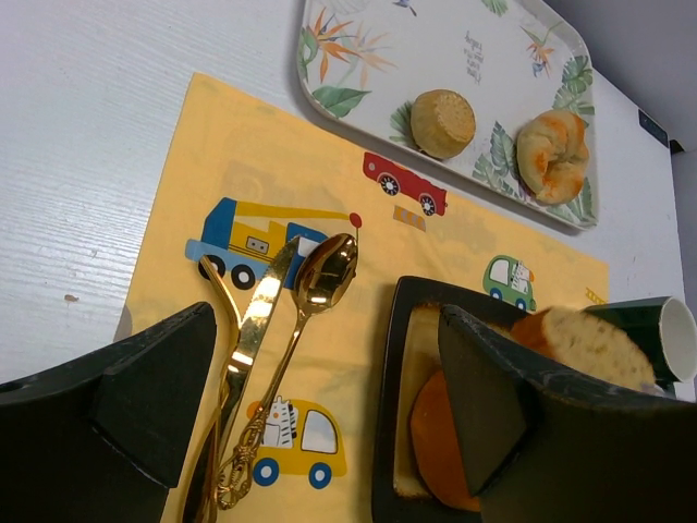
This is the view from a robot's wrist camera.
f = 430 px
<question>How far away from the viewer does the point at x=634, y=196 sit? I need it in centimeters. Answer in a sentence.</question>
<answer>It's roughly 66.7 centimeters from the lens.</answer>
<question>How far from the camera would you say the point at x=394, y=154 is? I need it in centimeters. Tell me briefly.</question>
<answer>Somewhere near 40.4 centimeters.</answer>
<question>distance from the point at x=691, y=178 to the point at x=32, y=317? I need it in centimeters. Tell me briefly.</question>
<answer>~101.5 centimeters</answer>
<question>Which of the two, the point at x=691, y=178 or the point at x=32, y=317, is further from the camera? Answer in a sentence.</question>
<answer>The point at x=691, y=178 lies farther out.</answer>
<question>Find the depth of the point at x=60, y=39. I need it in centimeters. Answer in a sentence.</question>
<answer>The camera is 27.1 centimeters from the point at x=60, y=39.</answer>
